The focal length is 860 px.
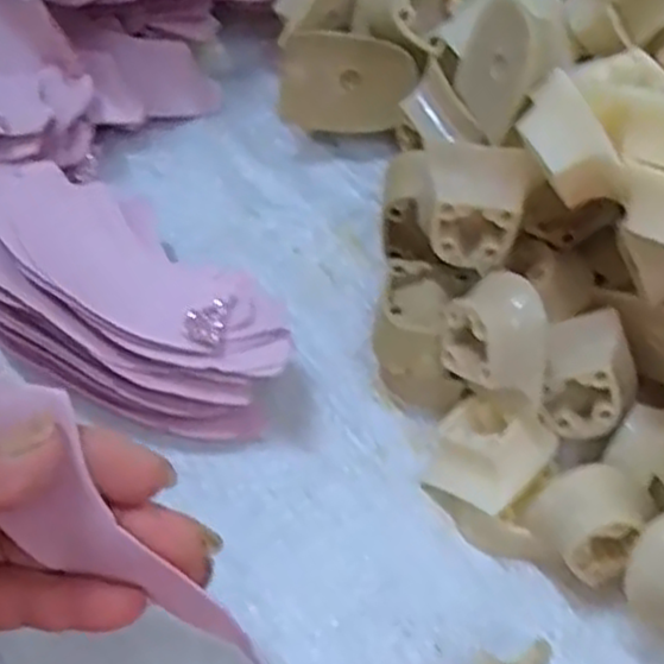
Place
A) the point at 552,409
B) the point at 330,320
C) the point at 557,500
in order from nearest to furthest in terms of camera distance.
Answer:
the point at 557,500, the point at 552,409, the point at 330,320

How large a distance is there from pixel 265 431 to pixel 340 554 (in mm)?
56

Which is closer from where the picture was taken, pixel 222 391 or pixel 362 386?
pixel 222 391

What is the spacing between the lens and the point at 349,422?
35.1 centimetres

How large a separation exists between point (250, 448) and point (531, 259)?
0.436 ft

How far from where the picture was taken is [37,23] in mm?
356

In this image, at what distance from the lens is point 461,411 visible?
33.2 centimetres

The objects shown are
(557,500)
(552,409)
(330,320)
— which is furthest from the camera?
(330,320)

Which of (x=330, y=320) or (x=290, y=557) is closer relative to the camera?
(x=290, y=557)

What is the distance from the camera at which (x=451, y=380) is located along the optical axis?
0.34m

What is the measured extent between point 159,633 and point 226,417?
0.08m

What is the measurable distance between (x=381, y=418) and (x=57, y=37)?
202mm

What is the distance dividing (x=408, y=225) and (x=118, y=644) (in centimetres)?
19.2

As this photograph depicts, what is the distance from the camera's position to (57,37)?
356mm

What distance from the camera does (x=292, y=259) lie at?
0.37 metres

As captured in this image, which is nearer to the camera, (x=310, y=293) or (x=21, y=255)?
(x=21, y=255)

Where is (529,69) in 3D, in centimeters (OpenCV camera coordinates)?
(7.2, -9.5, 32.0)

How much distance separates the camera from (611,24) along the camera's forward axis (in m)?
0.32

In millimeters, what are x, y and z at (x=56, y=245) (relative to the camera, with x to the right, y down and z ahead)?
(-104, -32, 330)

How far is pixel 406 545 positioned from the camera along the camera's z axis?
0.33 metres

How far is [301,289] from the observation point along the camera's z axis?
0.37 m

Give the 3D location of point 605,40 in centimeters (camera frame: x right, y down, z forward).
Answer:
(10.2, -10.8, 32.9)

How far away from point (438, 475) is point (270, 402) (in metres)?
0.07
